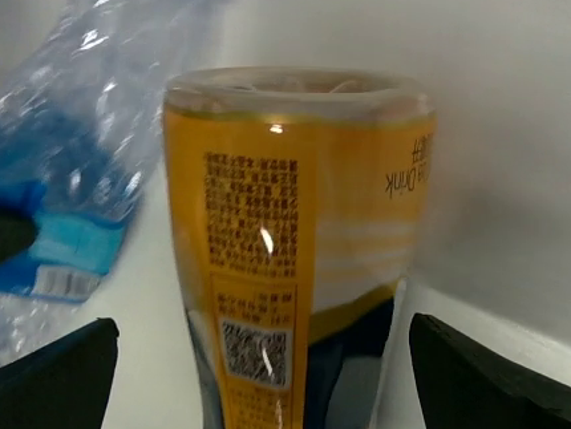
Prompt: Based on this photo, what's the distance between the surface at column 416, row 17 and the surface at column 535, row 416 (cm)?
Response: It comes to 10.3 cm.

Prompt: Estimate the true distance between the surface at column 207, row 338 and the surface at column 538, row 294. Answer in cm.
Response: Best guess: 9.1 cm.

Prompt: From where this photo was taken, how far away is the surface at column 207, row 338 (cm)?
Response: I'd say 12.9 cm.

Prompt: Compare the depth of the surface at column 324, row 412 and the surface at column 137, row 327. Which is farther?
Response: The surface at column 137, row 327 is the farther one.

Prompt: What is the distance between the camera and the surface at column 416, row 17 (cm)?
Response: The surface at column 416, row 17 sits about 14.0 cm away.

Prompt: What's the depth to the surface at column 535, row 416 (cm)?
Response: 7.6 cm, roughly.

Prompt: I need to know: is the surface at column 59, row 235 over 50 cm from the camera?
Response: Nope

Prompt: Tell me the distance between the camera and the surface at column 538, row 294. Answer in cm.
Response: Roughly 14.4 cm from the viewpoint.

